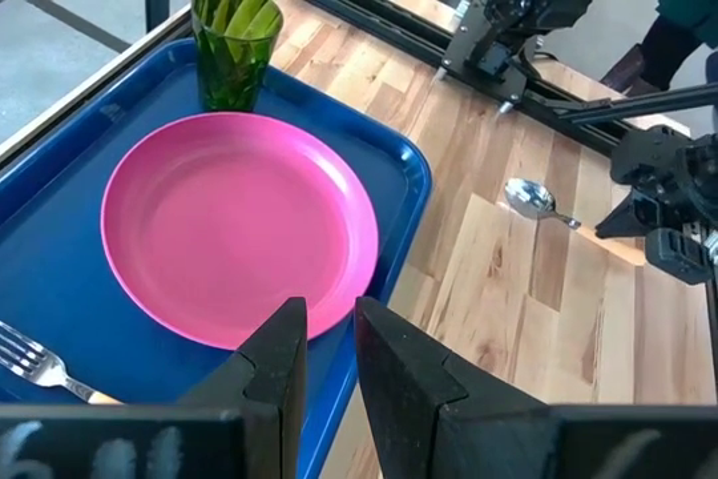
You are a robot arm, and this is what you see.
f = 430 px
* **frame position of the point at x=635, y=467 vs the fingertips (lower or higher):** lower
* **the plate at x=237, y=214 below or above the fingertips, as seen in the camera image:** above
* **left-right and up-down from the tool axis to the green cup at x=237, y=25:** left: 0.073 m; up: 0.116 m
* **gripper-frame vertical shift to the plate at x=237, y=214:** down: 0.064 m
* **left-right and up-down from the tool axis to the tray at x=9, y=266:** left: 0.251 m; down: 0.086 m
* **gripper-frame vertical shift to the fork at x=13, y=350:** down: 0.134 m
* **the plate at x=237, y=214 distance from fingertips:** 0.327 m
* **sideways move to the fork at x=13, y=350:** left: 0.227 m
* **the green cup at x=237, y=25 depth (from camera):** 0.452 m
